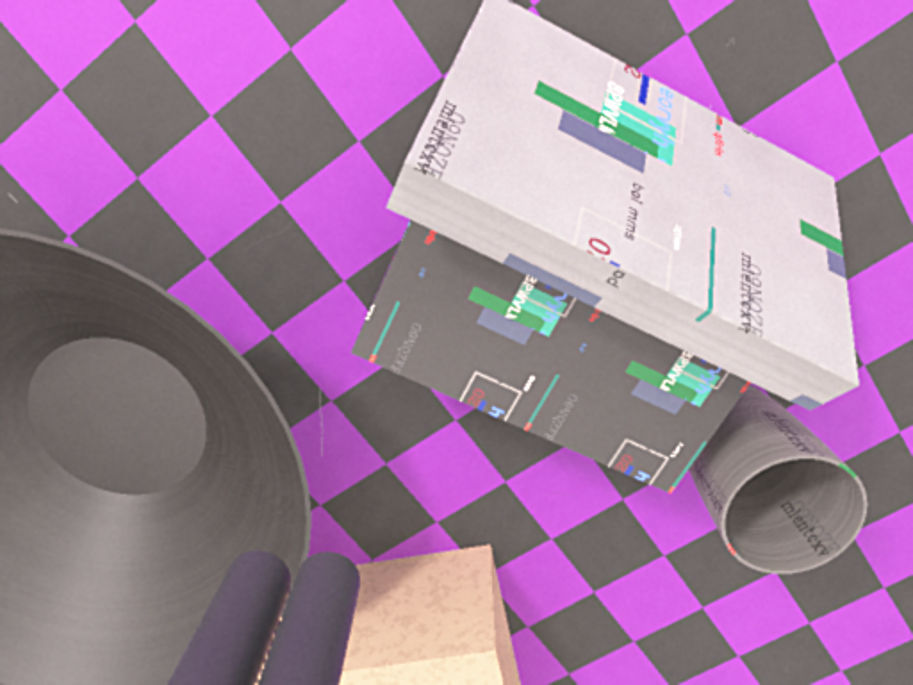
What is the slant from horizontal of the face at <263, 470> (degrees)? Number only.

45

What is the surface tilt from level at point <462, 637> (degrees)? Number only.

90

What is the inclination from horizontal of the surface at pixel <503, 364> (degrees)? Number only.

0

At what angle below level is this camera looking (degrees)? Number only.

68

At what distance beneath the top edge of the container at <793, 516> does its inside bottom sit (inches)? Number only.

2.0

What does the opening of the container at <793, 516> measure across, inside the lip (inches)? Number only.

1.7

